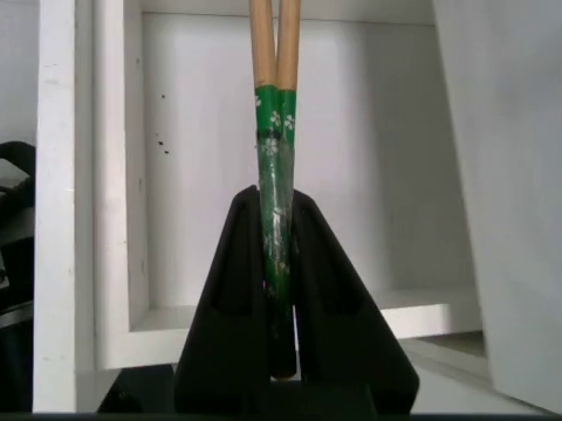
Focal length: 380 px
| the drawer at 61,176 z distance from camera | 16.6 cm |
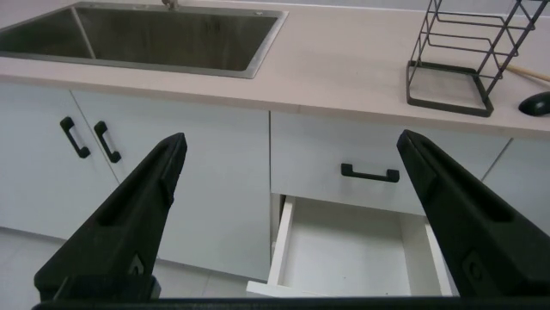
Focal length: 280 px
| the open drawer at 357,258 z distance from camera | 68.0 cm |
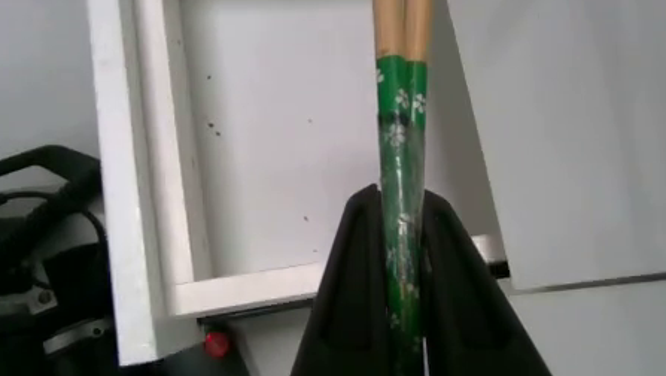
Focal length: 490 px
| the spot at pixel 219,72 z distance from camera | 46.8 cm |
